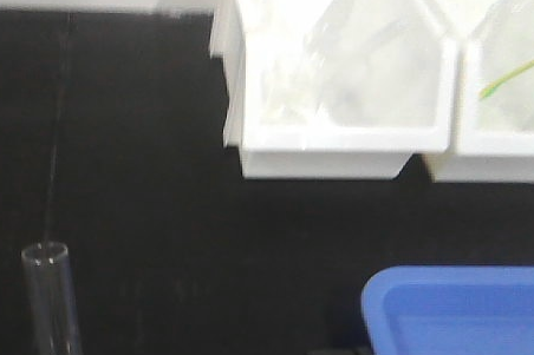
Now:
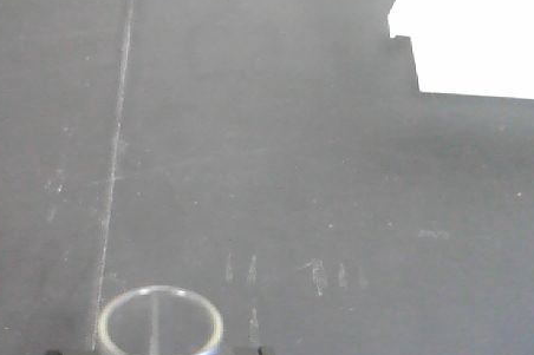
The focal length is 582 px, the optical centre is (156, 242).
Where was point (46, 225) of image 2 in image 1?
[1, 271]
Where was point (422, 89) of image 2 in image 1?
[245, 176]
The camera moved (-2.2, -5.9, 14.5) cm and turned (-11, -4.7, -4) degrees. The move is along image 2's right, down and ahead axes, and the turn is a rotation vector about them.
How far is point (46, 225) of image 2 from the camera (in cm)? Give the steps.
Match in image 1: (1, 271)
Lens distortion: small
Corrected for the turn = (1, 271) rotated by (11, 4.7, 4) degrees = (52, 150)
Shift in y = 150 − 225 = -75 px
Pixels from centre = 150 − 242 = -92 px
Depth = (focal length × move down − pixels from centre × move ahead) / shift = (582 × (-5.9) − (-92) × 14.5) / (-75) = (-3433.8 − (-1334)) / (-75) = -2099.8 / (-75) = 28.0 cm
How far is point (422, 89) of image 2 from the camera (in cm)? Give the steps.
Match in image 1: (245, 176)
Lens distortion: small
Corrected for the turn = (245, 176) rotated by (11, 4.7, 4) degrees = (308, 65)
Shift in x = 308 − 422 = -114 px
Pixels from centre = 308 − 156 = 152 px
Depth = (focal length × move right − pixels from centre × move ahead) / shift = (582 × (-2.2) − 152 × 14.5) / (-114) = (-1280.4 − 2204) / (-114) = -3484.4 / (-114) = 30.6 cm
